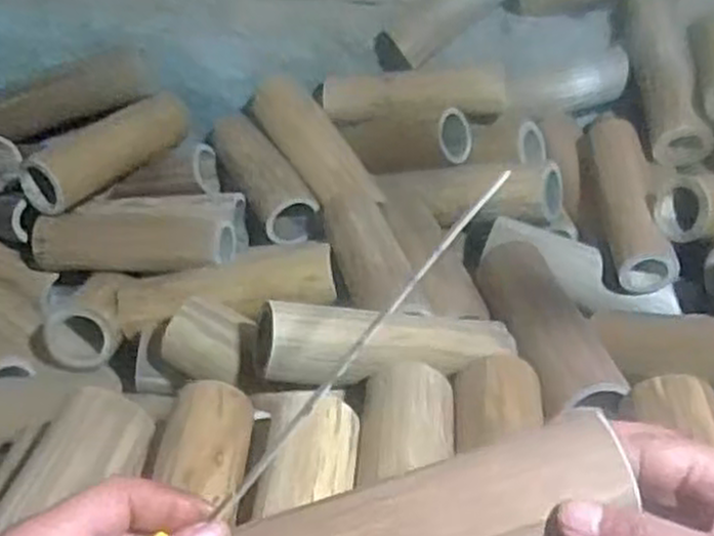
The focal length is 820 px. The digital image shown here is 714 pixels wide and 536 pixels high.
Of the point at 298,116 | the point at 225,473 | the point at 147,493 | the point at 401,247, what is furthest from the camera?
the point at 298,116

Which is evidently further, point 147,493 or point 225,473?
point 225,473

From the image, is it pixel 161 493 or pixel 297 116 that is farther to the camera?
pixel 297 116

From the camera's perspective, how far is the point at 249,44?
84.1 centimetres

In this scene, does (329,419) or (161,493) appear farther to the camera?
(329,419)

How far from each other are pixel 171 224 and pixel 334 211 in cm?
14.4

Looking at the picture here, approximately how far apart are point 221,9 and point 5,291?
341 mm

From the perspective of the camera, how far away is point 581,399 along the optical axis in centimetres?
49.3

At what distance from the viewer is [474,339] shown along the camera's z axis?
0.558 meters

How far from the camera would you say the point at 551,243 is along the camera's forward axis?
27.53 inches

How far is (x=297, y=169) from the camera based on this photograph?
0.757 meters

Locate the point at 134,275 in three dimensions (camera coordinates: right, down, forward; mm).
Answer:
(-191, 6, 699)

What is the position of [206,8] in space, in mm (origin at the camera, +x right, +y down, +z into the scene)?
(-149, -256, 807)

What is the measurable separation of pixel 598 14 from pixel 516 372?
50.6 centimetres

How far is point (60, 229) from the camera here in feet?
2.381

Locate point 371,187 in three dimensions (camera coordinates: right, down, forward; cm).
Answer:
(1.3, -7.4, 74.9)

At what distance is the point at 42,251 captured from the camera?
71.9cm

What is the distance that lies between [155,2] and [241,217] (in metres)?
0.231

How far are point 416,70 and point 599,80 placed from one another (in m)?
0.179

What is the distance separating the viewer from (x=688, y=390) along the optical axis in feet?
1.438

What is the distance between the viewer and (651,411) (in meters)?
0.440

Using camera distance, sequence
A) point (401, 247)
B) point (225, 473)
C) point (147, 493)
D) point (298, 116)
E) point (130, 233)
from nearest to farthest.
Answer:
point (147, 493) < point (225, 473) < point (401, 247) < point (130, 233) < point (298, 116)

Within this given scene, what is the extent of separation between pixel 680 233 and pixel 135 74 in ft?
1.728
